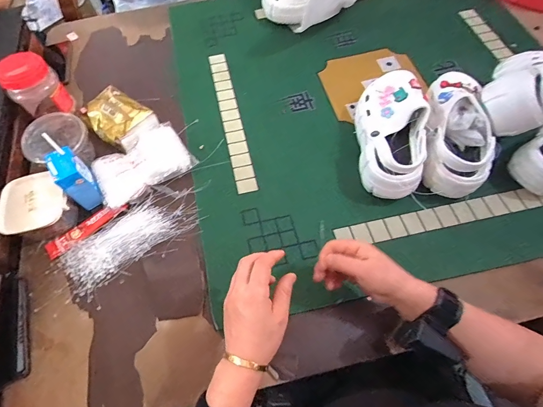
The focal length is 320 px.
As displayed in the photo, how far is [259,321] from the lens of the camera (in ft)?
1.122

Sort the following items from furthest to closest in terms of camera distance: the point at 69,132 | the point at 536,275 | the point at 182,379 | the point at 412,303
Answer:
the point at 69,132
the point at 536,275
the point at 182,379
the point at 412,303

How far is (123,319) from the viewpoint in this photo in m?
0.510

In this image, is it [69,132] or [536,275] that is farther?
[69,132]

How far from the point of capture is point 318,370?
47.7 cm

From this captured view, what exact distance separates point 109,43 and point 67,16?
459 mm

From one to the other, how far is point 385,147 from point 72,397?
0.624 m

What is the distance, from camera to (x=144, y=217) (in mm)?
566

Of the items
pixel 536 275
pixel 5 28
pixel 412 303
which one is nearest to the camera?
pixel 412 303

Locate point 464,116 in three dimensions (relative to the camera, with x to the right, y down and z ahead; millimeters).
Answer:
(320, -145, 551)

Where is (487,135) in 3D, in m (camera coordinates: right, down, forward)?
(0.358, -0.114, 0.550)

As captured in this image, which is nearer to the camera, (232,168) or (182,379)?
(182,379)

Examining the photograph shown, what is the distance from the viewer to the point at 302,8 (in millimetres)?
725

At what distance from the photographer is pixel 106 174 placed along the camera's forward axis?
565 millimetres

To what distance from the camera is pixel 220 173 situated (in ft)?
2.056

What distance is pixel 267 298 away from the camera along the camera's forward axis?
14.20 inches

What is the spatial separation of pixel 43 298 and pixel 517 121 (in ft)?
2.745

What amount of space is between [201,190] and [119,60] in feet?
1.533

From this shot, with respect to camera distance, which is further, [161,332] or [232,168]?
[232,168]

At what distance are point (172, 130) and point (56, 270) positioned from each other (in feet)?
1.113

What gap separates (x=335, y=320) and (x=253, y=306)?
0.697 ft

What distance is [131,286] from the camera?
531 mm

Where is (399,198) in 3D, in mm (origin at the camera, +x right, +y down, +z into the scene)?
(225, -9, 576)
